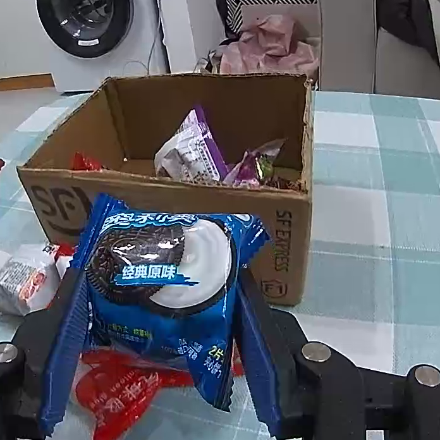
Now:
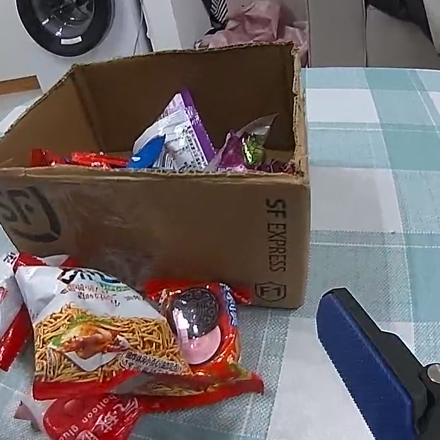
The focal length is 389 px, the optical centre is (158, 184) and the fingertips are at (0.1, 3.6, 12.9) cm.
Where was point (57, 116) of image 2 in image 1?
[91, 124]
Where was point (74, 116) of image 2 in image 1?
[105, 125]
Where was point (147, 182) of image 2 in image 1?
[178, 190]
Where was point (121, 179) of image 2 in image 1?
[157, 186]
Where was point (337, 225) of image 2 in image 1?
[334, 236]
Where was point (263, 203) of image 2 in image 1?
[274, 213]
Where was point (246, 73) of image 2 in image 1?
[262, 100]
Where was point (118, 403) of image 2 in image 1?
[142, 375]
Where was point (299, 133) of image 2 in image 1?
[306, 157]
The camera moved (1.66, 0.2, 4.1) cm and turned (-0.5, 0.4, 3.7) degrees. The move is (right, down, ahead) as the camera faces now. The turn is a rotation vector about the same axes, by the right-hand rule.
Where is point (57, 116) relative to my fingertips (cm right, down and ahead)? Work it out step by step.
Same point in image 1: (91, 124)
Lens distortion: too large to triangulate
Estimated depth ≈ 33.1 cm
Right of the camera ≈ -8.9 cm
Down from the camera ≈ -6.0 cm
Offset = (right, down, depth) - fingertips = (-8.9, -6.0, 33.1) - (0.1, 3.6, 12.9) = (-9.0, -9.6, 20.2) cm
Would closing now pinch that exact spot? no
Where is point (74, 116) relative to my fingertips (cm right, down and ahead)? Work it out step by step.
Same point in image 1: (105, 125)
Lens distortion: too large to triangulate
Estimated depth ≈ 35.5 cm
Right of the camera ≈ -7.9 cm
Down from the camera ≈ -6.4 cm
Offset = (right, down, depth) - fingertips = (-7.9, -6.4, 35.5) - (0.1, 3.6, 12.9) = (-8.0, -10.0, 22.6) cm
Would closing now pinch that exact spot? no
